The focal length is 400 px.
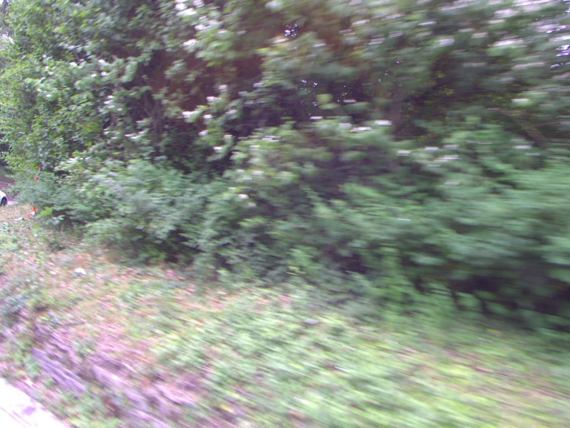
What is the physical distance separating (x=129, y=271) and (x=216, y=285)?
1.11m

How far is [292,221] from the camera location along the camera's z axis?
3.97 metres

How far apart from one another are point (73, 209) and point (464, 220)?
5228 mm

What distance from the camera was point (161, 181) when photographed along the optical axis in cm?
427

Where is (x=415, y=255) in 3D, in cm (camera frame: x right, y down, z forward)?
(96, 30, 289)

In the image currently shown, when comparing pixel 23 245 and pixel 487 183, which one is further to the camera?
pixel 23 245

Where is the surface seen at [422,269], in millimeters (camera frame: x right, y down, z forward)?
(1040, 403, 2980)

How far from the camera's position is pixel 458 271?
286cm

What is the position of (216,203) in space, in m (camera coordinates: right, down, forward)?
(-0.73, -0.10, 4.31)

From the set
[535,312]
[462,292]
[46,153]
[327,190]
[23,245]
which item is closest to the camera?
[535,312]

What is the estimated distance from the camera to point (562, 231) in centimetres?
251

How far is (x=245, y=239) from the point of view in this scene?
3.88m

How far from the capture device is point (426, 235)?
9.16ft

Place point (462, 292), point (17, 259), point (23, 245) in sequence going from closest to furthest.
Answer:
point (462, 292) < point (17, 259) < point (23, 245)

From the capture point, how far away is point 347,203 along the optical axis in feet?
11.3

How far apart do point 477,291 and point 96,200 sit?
443cm

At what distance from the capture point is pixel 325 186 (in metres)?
4.07

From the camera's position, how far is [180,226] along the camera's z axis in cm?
394

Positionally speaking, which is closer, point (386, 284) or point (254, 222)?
point (386, 284)

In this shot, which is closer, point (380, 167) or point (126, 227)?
point (380, 167)

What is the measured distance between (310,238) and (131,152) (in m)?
3.24

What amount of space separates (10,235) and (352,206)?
585cm

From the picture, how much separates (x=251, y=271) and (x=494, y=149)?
2.32 metres
